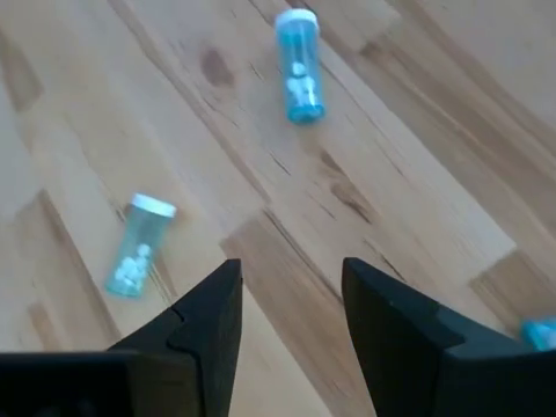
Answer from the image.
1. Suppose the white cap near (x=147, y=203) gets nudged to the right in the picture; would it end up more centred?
yes
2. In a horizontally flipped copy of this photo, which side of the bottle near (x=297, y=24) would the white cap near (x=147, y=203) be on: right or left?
right
